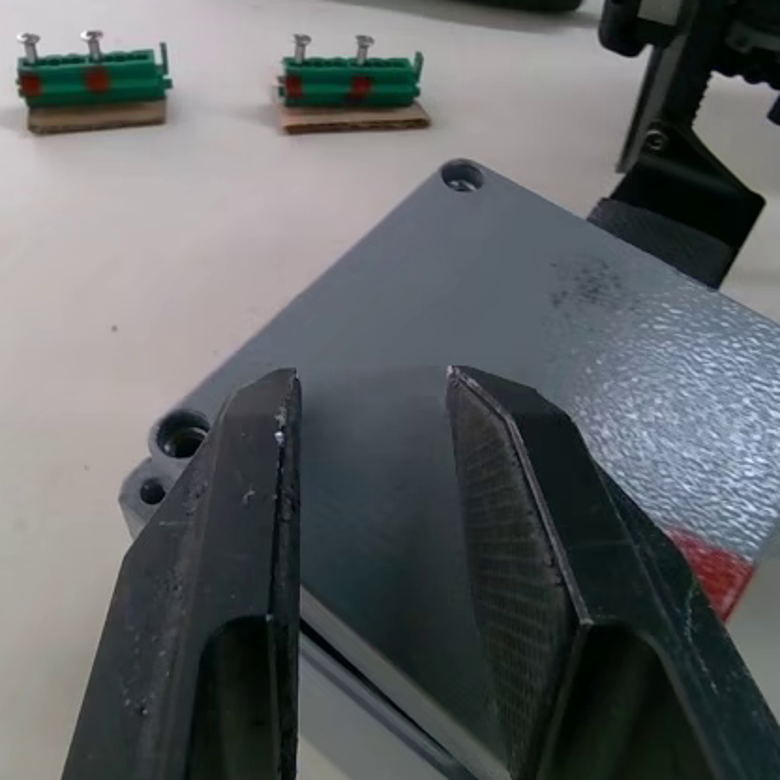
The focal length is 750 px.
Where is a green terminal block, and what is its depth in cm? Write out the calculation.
Position in the image: (362, 81)
Edges: (284, 71), (420, 71)
Size in pixels = 420 − 284 = 136 px
Actual size ≈ 4.6 cm
Distance from the camera = focal length × actual size ÷ size in pixels = 750 × 4.6 ÷ 136 = 25.4 cm
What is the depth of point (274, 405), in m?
0.09
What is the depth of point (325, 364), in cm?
11.2
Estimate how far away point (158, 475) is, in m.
0.10
